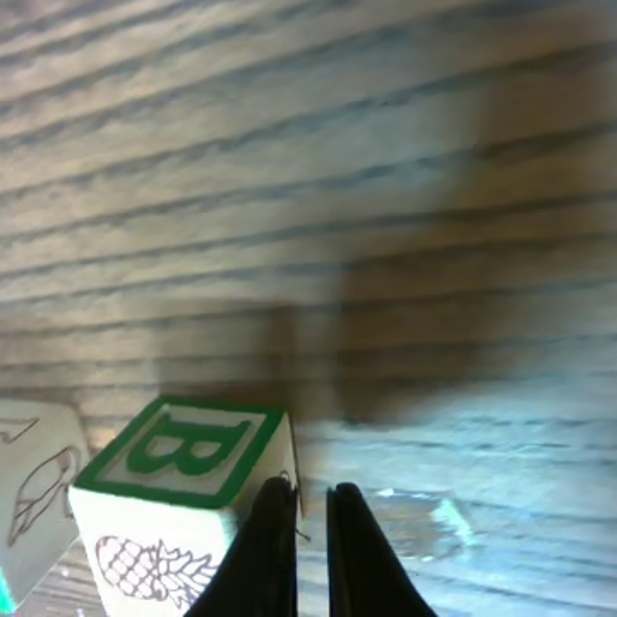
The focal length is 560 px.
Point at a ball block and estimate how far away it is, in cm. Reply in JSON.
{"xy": [165, 491], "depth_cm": 9.2}
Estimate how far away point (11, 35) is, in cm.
9.5
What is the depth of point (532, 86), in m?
0.078
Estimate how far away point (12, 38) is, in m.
0.095
